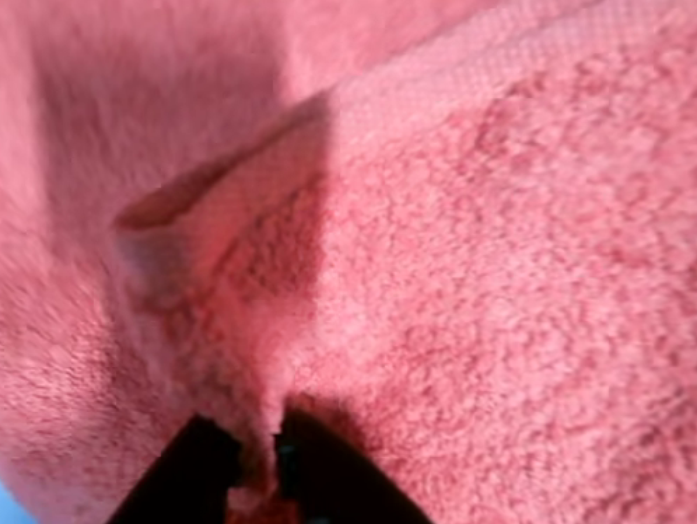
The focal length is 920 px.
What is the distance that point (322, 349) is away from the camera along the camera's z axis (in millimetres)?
129

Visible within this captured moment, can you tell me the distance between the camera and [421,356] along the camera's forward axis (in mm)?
128

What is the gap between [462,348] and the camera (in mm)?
127

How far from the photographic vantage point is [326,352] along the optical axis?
5.07 inches

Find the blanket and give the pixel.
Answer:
(524, 271)
